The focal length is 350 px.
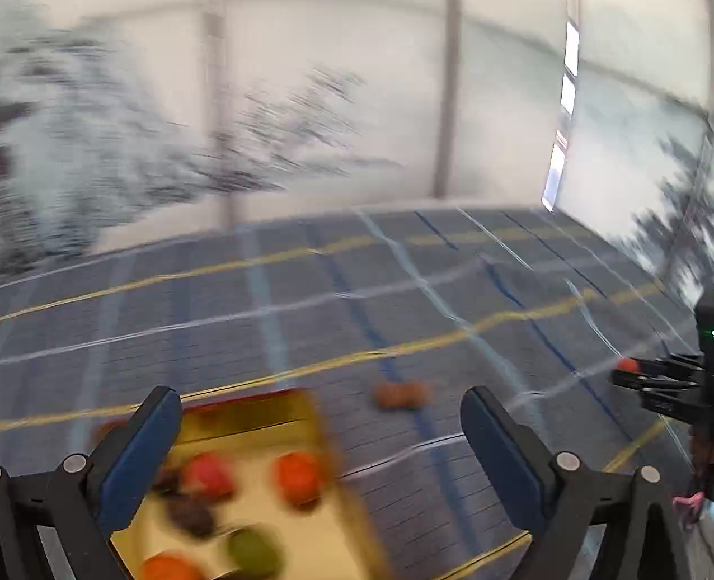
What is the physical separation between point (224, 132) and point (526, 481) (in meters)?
0.675

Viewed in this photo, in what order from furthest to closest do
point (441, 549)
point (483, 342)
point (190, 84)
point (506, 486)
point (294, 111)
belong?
point (294, 111)
point (190, 84)
point (483, 342)
point (441, 549)
point (506, 486)

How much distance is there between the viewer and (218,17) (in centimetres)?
43.1

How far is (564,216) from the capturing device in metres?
0.710

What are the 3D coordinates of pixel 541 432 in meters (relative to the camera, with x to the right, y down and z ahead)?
(0.176, 0.131, 0.270)

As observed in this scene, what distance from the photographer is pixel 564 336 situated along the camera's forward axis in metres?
0.375

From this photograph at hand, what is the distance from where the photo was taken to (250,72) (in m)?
0.523

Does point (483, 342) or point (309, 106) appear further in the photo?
point (309, 106)

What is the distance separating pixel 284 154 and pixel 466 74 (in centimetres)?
46.7

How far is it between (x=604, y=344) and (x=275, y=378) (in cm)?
40.6

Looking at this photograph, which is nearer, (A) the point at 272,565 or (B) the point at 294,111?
(A) the point at 272,565

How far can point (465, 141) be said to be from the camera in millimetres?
771

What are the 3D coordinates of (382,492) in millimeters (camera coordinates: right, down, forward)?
(23, 153, 229)

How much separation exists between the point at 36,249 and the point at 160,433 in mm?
717

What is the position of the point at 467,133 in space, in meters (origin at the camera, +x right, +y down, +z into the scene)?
(0.280, -0.381, 0.759)

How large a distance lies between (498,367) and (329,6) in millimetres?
664

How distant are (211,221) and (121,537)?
23.97 inches

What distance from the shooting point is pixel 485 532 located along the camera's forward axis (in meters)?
0.200

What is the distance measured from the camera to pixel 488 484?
233 millimetres

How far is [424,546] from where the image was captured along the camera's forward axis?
193 mm

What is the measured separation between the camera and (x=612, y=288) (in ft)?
1.554

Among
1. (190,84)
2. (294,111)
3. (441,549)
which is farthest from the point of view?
(294,111)

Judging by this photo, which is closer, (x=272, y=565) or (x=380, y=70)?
(x=272, y=565)
